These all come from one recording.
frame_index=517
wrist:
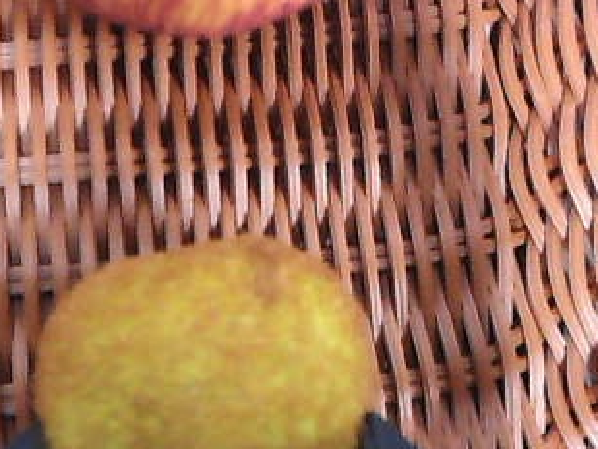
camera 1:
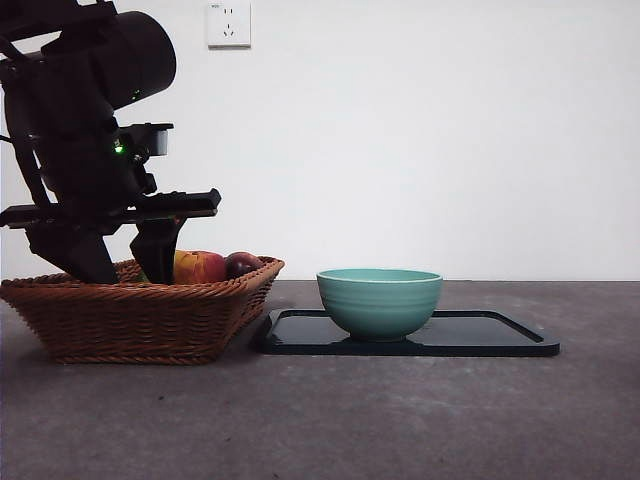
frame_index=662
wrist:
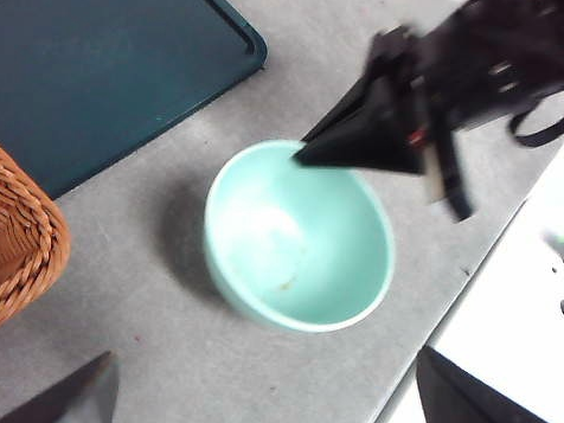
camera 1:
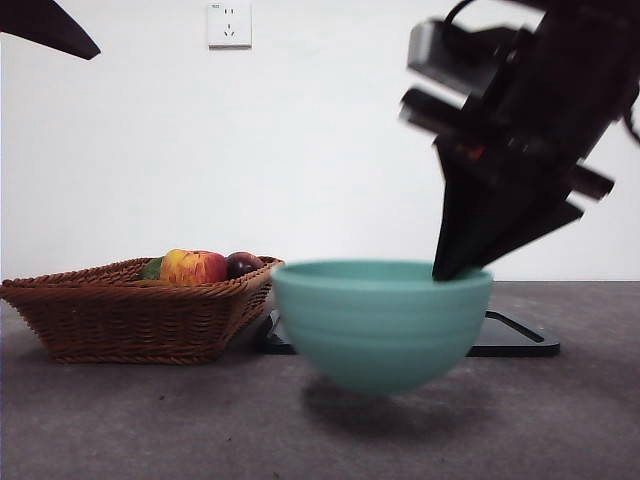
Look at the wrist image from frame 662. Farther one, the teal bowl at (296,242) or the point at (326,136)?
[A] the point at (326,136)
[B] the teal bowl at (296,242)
B
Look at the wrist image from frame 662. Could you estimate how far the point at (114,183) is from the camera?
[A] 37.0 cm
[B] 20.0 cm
A
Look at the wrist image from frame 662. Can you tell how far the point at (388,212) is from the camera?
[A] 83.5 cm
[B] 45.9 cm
B
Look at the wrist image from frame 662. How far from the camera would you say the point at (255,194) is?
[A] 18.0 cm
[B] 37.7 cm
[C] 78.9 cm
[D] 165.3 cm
B
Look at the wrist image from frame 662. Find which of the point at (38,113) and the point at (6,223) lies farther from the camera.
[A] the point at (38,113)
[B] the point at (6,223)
A
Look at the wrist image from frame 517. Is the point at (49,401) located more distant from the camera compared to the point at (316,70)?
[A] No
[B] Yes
A
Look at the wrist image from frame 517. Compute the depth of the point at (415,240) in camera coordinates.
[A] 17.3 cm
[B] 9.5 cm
A
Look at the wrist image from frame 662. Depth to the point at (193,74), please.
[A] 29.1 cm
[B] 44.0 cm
B
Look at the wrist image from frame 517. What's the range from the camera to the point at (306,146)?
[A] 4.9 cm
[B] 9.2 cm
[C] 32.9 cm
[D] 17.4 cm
D
